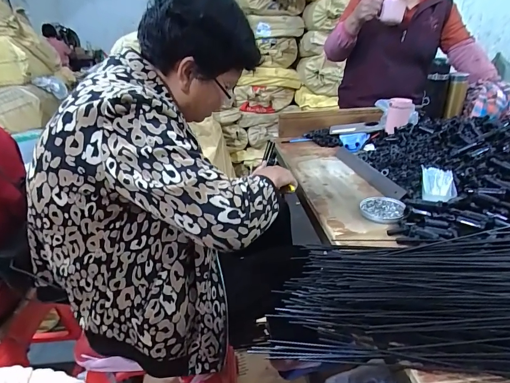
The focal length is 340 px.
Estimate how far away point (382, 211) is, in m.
0.69
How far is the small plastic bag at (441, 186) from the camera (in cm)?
73.3
